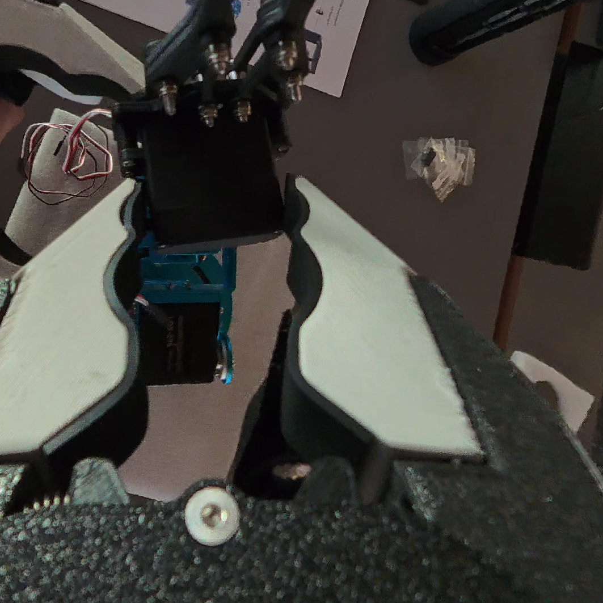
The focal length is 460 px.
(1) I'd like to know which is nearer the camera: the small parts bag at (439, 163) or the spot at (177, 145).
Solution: spot at (177, 145)
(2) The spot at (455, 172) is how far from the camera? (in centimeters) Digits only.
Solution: 51.8
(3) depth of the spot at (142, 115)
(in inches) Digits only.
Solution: 4.9
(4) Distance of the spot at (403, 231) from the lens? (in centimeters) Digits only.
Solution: 51.4
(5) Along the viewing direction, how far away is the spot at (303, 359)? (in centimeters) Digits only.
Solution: 7.9
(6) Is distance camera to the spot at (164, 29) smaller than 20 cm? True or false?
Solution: false
